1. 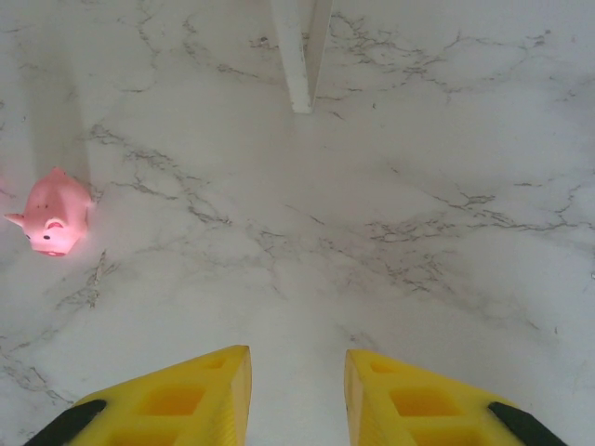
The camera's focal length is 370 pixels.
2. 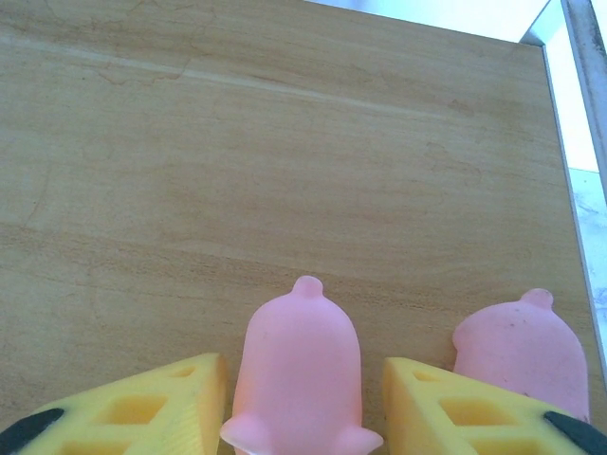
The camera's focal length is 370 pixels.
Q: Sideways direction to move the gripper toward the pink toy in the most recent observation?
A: Right.
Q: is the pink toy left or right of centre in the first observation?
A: Left.
